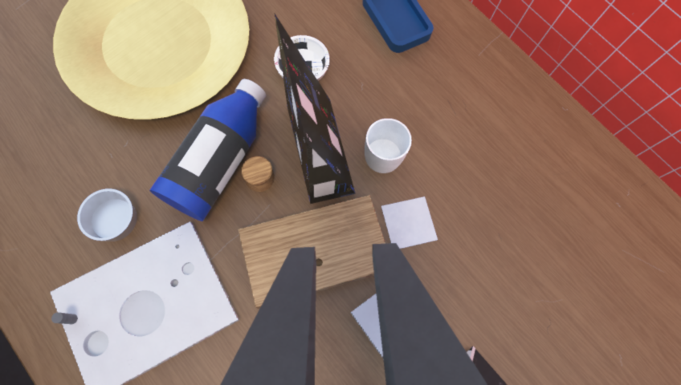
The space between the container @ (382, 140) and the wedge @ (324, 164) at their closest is 2.0 cm.
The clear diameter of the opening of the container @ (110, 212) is 4.8 cm.
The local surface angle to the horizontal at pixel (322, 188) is 90°.
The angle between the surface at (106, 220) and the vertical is 90°.
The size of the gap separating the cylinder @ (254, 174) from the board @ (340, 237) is 3.7 cm.
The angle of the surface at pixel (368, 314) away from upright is 90°.
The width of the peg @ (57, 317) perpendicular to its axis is 0.9 cm.
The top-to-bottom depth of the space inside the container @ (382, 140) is 4.2 cm.
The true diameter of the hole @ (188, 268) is 1.2 cm.
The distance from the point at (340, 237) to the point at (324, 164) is 9.9 cm.
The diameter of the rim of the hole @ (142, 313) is 4.2 cm.
